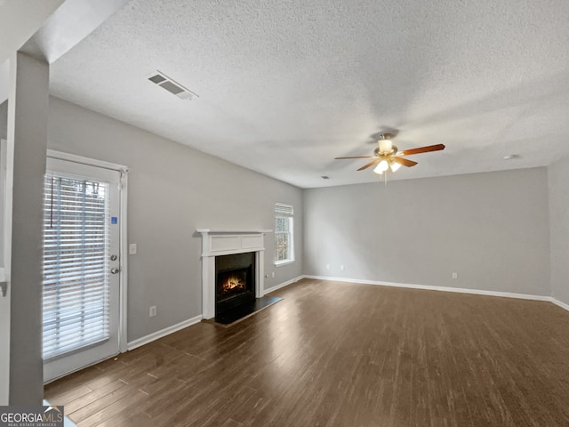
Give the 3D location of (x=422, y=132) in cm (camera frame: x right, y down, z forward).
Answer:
(181, -105, 320)

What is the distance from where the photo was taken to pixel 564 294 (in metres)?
4.45

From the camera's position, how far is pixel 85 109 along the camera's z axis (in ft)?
8.61

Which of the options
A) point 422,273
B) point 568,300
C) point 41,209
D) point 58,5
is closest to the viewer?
point 58,5

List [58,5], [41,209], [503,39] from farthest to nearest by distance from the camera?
[503,39], [41,209], [58,5]

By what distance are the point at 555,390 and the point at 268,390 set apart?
2592mm

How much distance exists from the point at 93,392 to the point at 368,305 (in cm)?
415

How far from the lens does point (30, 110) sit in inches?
52.1

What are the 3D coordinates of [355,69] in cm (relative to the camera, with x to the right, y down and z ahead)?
(57, -115, 196)

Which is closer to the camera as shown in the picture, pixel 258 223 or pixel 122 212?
pixel 122 212

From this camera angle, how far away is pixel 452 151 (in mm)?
3996

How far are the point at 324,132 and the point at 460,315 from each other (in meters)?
3.81

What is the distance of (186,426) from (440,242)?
6.03 meters

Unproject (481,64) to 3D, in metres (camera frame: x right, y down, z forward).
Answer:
(1.51, -1.14, 1.88)

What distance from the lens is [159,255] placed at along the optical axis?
330cm

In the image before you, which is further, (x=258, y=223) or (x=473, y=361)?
(x=258, y=223)

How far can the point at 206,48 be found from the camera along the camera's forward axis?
173 centimetres

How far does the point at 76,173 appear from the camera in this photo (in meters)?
2.49

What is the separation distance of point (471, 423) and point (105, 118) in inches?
175

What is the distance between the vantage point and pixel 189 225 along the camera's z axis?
3777 millimetres

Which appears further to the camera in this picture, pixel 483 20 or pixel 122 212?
pixel 122 212

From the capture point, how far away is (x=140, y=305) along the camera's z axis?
3.05 metres

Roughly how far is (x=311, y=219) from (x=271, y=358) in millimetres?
4948
